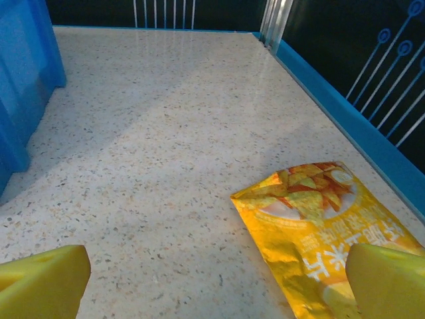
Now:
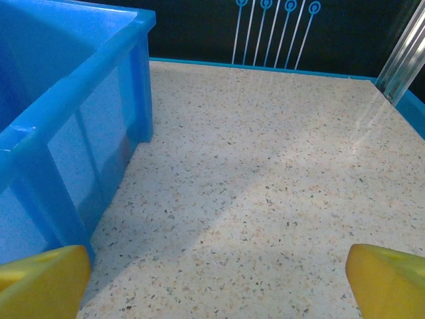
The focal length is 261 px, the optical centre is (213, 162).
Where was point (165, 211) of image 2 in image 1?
[84, 128]
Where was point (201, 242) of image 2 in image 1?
[115, 143]
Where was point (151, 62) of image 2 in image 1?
[56, 28]
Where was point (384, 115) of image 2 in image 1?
[259, 55]
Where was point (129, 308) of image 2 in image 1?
[63, 184]
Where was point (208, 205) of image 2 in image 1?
[119, 121]
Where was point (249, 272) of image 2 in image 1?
[151, 155]
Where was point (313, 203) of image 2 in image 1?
[200, 113]
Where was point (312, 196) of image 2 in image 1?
[199, 109]
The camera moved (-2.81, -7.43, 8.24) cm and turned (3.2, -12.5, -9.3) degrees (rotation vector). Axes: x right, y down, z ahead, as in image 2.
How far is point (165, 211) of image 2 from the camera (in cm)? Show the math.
In image 1: (84, 128)
Lens distortion: small
Without the rotation = (84, 128) rotated by (-3.2, 12.5, 9.3) degrees = (155, 130)
Shift in y = 130 − 211 = -81 px
Pixels from centre = 130 − 162 = -32 px
Depth = (focal length × move down − pixels from centre × move ahead) ÷ shift = (261 × (-7.43) − (-32) × 8.24) ÷ (-81) = (-1939.23 − (-263.68)) ÷ (-81) = -1675.55 ÷ (-81) = 20.7 cm
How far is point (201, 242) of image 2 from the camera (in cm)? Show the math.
In image 1: (115, 143)
Lens distortion: small
Without the rotation = (115, 143) rotated by (-3.2, 12.5, 9.3) degrees = (179, 148)
Shift in y = 148 − 242 = -94 px
Pixels from centre = 148 − 162 = -14 px
Depth = (focal length × move down − pixels from centre × move ahead) ÷ shift = (261 × (-7.43) − (-14) × 8.24) ÷ (-94) = (-1939.23 − (-115.36)) ÷ (-94) = -1823.87 ÷ (-94) = 19.4 cm
